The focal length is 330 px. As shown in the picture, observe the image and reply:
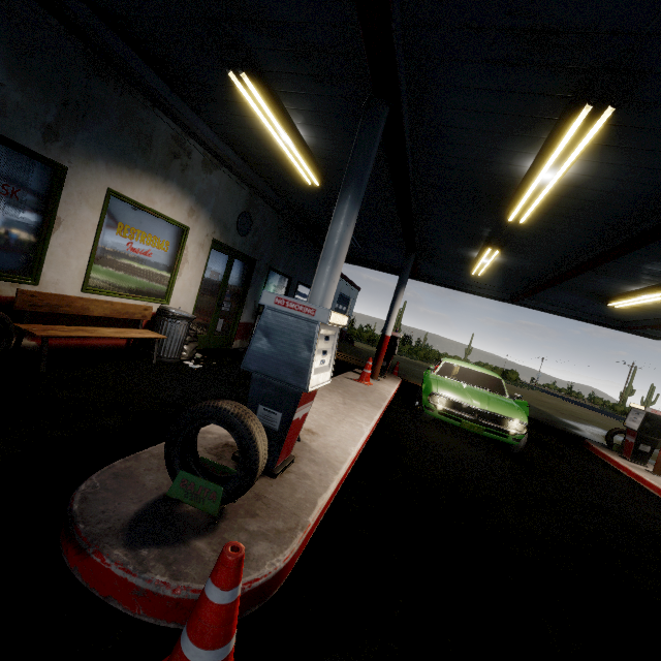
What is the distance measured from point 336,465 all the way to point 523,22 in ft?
13.7

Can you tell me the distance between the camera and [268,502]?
8.20 feet

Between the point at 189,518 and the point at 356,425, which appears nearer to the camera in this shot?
the point at 189,518

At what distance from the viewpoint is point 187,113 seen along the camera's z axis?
5449 millimetres

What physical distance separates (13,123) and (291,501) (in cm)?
497

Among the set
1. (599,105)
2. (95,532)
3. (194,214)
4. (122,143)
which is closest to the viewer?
(95,532)

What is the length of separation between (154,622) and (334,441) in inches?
104

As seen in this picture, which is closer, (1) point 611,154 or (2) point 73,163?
(1) point 611,154

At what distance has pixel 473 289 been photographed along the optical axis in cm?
1271

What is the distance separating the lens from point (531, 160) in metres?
4.22

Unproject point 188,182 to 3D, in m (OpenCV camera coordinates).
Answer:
(-2.64, -2.75, 6.13)

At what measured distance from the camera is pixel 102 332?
4914 millimetres

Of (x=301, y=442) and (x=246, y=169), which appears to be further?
(x=246, y=169)

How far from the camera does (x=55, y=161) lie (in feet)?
13.5

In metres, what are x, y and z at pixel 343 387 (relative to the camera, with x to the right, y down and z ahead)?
(0.29, 1.28, 7.40)

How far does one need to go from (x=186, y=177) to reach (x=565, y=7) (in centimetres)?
570

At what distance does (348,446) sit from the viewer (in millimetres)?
4066

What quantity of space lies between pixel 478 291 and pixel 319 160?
903 centimetres

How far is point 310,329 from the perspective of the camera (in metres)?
2.68

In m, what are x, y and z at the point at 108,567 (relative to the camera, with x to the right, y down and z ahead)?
(-1.11, 1.19, 1.65)

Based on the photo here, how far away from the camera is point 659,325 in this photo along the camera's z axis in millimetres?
9648

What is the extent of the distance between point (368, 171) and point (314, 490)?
3.30m

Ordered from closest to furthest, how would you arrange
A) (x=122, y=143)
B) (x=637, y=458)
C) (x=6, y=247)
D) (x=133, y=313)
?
(x=6, y=247), (x=122, y=143), (x=133, y=313), (x=637, y=458)
